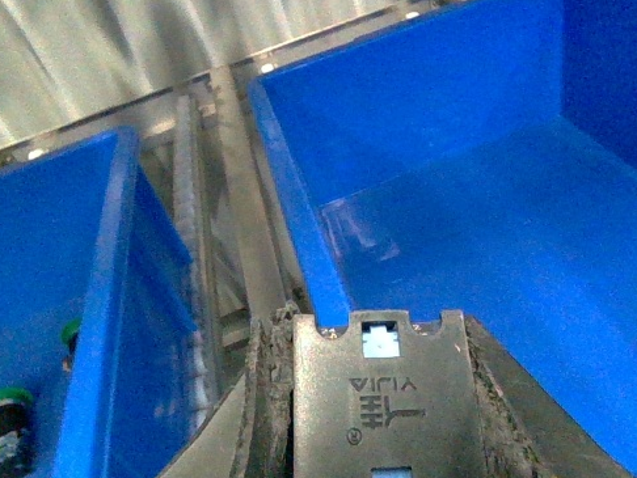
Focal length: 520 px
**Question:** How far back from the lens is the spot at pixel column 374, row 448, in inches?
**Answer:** 3.2 inches

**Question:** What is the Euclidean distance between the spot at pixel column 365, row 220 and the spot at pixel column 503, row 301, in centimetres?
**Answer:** 18.7 centimetres

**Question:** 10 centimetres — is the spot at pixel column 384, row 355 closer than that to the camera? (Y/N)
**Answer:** Y

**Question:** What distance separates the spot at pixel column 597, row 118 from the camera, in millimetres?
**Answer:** 553 millimetres

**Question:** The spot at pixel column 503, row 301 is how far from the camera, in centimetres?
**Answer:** 45.4 centimetres

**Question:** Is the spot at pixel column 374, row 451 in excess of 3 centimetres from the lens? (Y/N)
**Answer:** Y

